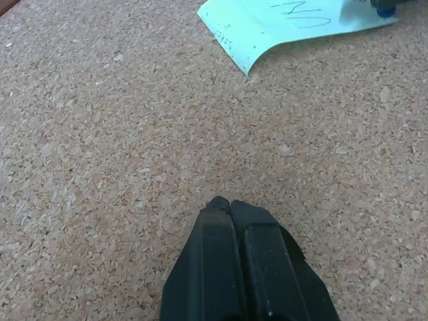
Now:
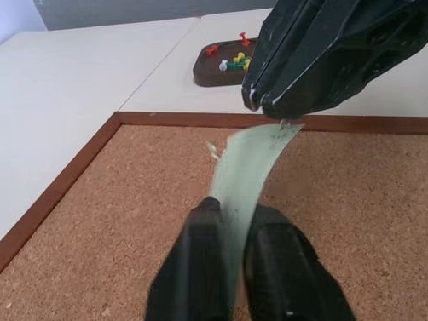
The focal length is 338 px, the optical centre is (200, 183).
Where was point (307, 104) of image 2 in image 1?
on the gripper
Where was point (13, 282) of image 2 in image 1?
[13, 25]
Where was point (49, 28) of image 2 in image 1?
out of view
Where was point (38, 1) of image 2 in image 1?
out of view
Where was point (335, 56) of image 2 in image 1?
on the gripper
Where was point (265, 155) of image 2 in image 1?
moved
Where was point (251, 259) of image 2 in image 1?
on the gripper
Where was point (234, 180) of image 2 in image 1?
moved
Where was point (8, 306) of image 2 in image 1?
[8, 44]
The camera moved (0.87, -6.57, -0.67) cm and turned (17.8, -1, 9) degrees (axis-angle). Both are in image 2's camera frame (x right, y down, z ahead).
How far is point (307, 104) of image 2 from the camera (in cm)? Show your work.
Same point in image 1: it moves with the camera, so can't triangulate
Depth ≈ 8.2 cm
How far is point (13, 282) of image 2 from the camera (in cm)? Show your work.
Same point in image 1: (13, 25)
Lens distortion: small
With the camera's turn undone = (13, 25) rotated by (-17.8, 1, -9) degrees = (22, 168)
Shift in y = 168 - 282 = -114 px
Pixels from centre = 168 - 183 = -15 px
Depth = (focal length × move down - pixels from centre × move ahead) / shift = (338 × (-6.57) - (-15) × (-0.67)) / (-114) = (-2220.66 - 10.05) / (-114) = -2230.71 / (-114) = 19.6 cm
